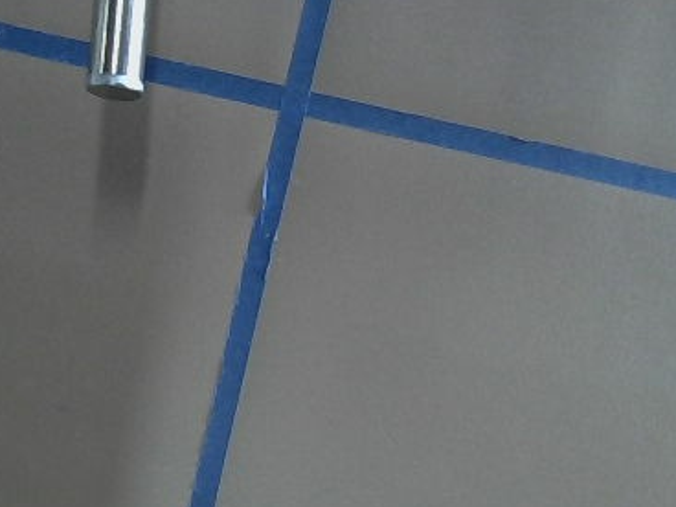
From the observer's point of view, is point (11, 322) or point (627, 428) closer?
point (11, 322)

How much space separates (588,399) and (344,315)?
0.333 feet

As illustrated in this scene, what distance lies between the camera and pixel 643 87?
34.3cm

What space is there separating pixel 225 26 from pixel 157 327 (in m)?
0.121

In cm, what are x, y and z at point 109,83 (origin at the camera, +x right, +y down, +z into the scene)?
(-7.3, -5.5, 26.7)

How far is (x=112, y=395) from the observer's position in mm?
329

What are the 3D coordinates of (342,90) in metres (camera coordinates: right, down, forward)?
(0.002, -0.063, 0.333)

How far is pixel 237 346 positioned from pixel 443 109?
0.402 ft

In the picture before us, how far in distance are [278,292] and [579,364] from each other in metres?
0.121

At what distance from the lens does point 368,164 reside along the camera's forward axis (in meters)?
0.335

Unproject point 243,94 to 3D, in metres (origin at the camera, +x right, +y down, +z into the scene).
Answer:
(-0.037, -0.062, 0.330)

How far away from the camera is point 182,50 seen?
327mm

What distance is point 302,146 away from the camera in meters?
0.332

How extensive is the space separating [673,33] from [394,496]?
8.28 inches

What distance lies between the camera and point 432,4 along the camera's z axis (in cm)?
33.5

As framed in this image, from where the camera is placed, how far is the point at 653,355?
0.346 m

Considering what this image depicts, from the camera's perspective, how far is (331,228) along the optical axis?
1.097 ft

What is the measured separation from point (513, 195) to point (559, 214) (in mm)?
19

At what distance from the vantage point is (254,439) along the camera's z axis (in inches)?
13.14

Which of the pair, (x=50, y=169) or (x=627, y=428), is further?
(x=627, y=428)
